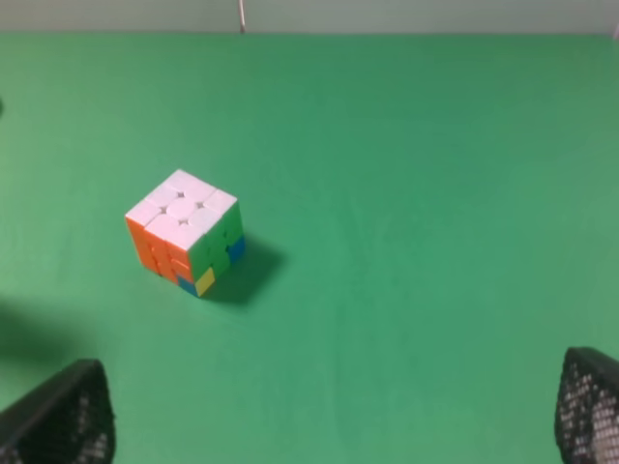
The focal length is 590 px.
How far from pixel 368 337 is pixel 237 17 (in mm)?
412

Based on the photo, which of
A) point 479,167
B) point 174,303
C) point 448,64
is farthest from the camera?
point 448,64

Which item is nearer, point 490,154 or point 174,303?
point 174,303

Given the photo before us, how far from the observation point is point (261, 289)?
0.437m

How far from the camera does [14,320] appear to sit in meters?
0.421

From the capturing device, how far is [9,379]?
391mm

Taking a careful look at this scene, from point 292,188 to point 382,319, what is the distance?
0.147m

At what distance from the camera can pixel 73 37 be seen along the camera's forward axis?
65.8 centimetres

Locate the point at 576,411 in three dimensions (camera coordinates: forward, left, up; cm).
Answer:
(10.3, -4.6, -3.1)

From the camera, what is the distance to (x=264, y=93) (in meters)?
0.593

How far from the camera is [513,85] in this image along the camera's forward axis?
60.2cm

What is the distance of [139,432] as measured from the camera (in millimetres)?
368

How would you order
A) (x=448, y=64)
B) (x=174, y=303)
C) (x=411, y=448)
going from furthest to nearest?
(x=448, y=64)
(x=174, y=303)
(x=411, y=448)

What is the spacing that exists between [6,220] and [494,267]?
0.388 m

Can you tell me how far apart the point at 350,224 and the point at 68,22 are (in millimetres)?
417

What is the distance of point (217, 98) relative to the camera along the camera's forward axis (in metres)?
0.588

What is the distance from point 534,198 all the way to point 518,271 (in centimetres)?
8.2

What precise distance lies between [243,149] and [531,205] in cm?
25.5

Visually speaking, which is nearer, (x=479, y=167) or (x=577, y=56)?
(x=479, y=167)

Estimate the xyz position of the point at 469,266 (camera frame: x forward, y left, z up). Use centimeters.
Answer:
(45.0, -12.0, -2.5)

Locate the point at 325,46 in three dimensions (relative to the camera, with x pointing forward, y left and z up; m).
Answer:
(0.648, -0.015, 0.204)

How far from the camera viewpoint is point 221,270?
44.3 centimetres
